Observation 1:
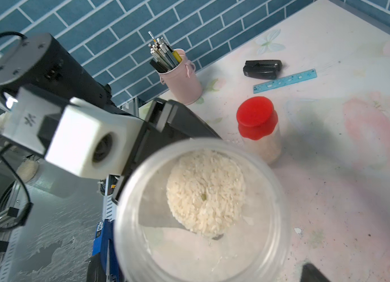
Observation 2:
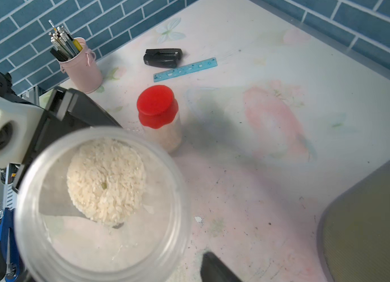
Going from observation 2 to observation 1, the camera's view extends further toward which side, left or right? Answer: left
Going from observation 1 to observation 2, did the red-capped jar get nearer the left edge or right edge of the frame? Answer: left edge
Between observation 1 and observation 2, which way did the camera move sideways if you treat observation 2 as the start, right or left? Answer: left
